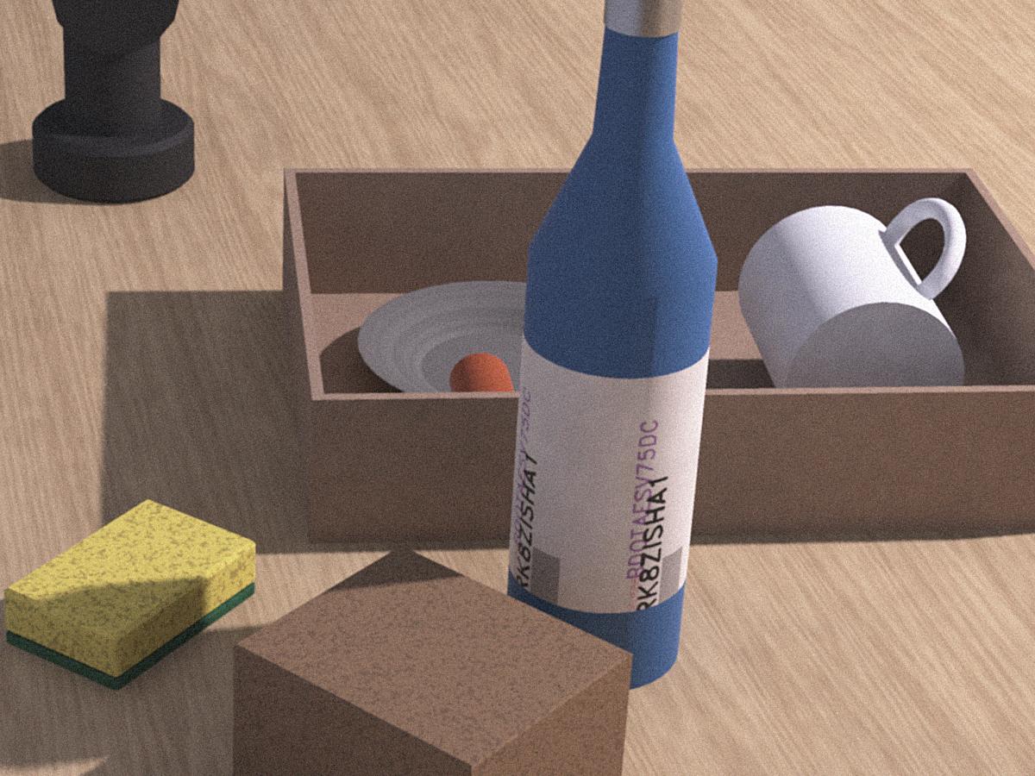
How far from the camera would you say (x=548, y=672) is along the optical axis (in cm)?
97.3

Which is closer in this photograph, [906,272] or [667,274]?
[667,274]

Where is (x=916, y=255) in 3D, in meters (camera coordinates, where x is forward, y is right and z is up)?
(1.433, 0.223, 0.074)

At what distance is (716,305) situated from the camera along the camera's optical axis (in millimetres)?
1411

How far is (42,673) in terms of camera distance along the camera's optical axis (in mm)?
1070

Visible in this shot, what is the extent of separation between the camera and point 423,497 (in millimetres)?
1169

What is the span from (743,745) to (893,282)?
290mm

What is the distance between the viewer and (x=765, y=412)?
1.17m

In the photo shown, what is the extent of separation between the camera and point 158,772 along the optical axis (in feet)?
3.33

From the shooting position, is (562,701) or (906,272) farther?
(906,272)

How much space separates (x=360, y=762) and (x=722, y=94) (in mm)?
842

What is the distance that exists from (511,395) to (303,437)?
0.388 ft

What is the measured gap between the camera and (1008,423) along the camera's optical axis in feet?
3.91

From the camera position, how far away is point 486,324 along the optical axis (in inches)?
53.53

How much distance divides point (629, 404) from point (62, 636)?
258mm

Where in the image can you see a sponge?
(129, 594)

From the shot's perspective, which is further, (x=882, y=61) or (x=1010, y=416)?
(x=882, y=61)

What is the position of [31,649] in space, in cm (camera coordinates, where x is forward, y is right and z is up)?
(108.0, -20.5, -11.0)
